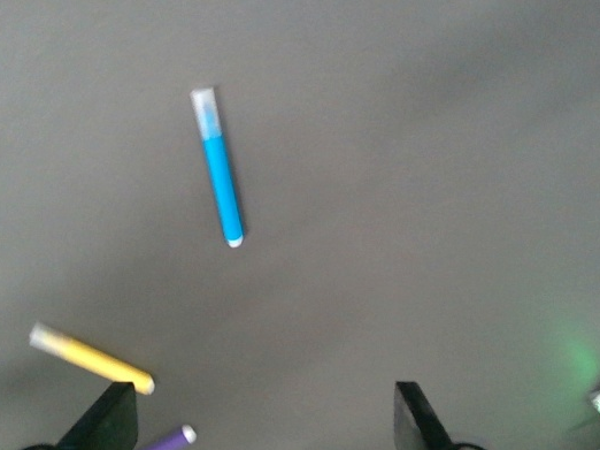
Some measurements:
Tell me the distance from the viewpoint to the point at (239, 409).
A: 515 millimeters
B: 303 millimeters
A
Tell me the distance from the viewpoint to the point at (174, 253).
A: 693 millimeters
B: 395 millimeters
B
Tell me the distance from the viewpoint to the point at (98, 185).
A: 531 millimeters
B: 354 millimeters
C: 797 millimeters
D: 236 millimeters
B
Tell me the distance from the viewpoint to the point at (337, 108).
A: 211 millimeters
B: 344 millimeters
B
Tell me the distance from the viewpoint to the point at (120, 149).
A: 341 millimeters
B: 696 millimeters
C: 1421 millimeters
A
Tell me the distance from the viewpoint to the point at (448, 228).
A: 259 millimeters
B: 413 millimeters
B
